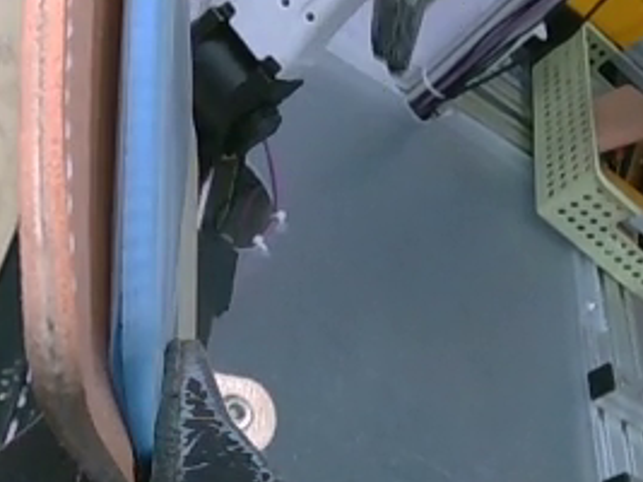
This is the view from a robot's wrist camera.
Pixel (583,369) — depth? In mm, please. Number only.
929
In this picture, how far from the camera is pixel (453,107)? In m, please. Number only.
1.040
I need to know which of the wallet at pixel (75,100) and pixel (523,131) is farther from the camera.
pixel (523,131)
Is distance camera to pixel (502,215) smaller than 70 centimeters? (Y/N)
N
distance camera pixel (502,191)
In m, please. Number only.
1.011
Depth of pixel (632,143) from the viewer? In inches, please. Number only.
41.9
